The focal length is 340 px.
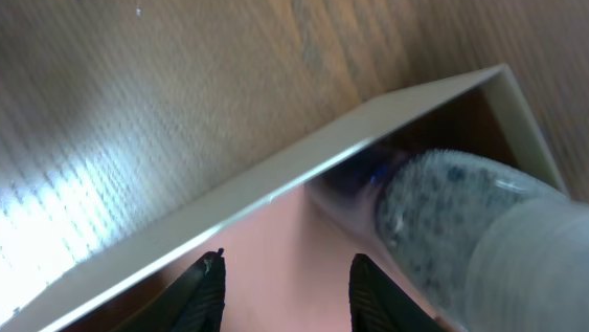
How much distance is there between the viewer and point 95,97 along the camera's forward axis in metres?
0.162

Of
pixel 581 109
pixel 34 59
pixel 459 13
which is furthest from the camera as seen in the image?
pixel 581 109

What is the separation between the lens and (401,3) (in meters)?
0.188

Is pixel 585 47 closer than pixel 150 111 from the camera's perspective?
No

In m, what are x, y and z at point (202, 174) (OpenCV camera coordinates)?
(-0.048, 0.004, 0.175)

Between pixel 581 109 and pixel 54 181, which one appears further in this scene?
pixel 581 109

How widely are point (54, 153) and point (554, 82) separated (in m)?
0.286

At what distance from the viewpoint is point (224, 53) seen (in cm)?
17.2

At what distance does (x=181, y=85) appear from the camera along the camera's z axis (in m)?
0.169

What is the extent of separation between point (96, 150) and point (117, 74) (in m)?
0.039

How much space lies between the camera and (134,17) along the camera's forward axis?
0.162 m

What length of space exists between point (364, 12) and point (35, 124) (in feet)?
0.582

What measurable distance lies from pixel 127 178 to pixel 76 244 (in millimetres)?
41

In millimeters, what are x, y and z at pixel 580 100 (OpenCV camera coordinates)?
(180, -42, 217)

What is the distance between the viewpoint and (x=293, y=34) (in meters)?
0.178

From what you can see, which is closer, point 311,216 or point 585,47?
point 311,216

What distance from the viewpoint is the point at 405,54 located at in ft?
0.628

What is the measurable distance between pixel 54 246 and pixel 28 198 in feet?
0.087

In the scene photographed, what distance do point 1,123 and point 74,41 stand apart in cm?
5.2

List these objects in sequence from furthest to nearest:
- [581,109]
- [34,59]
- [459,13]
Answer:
1. [581,109]
2. [459,13]
3. [34,59]

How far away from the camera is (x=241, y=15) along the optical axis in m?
0.172

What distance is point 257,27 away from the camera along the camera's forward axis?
0.174 m

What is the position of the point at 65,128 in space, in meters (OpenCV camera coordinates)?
(-0.112, -0.018, 0.160)
